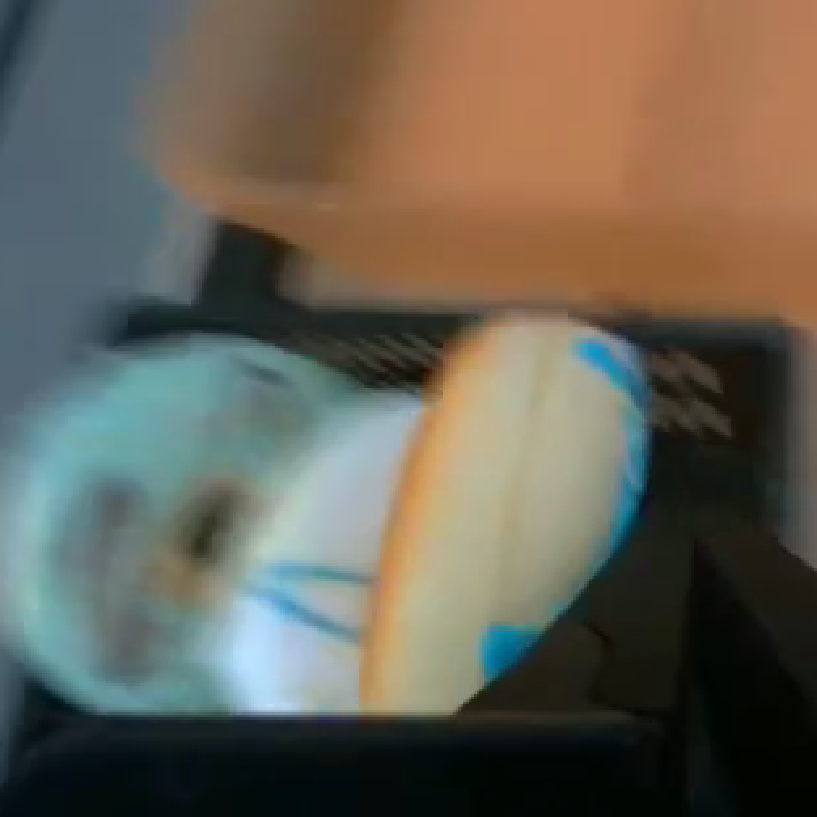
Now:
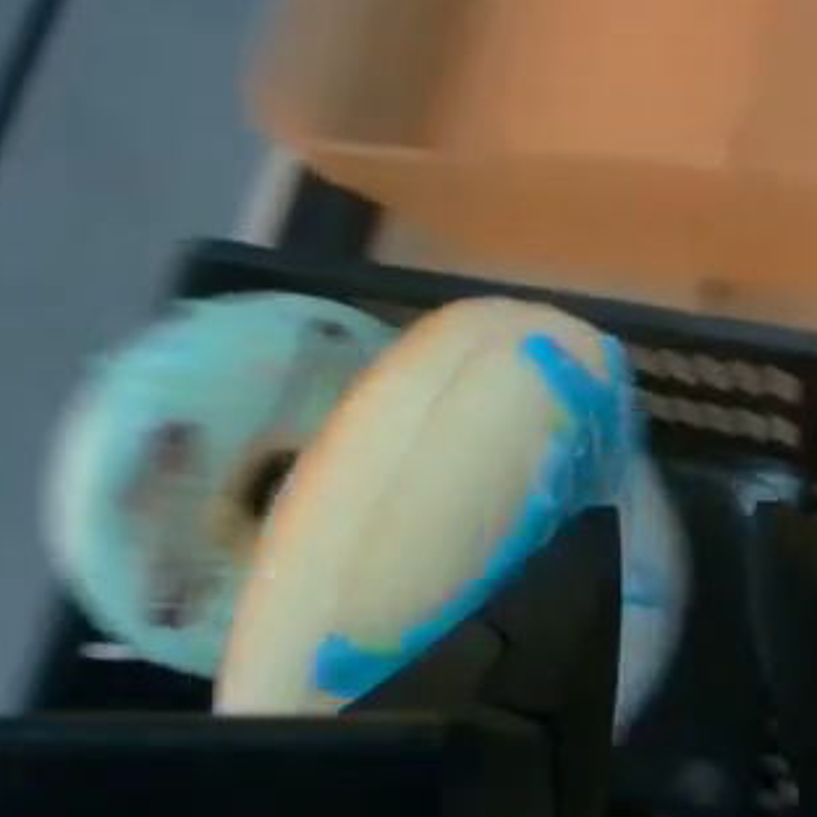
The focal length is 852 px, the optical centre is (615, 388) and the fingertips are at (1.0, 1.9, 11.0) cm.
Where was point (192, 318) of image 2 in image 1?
[116, 374]
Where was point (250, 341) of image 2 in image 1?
[176, 391]
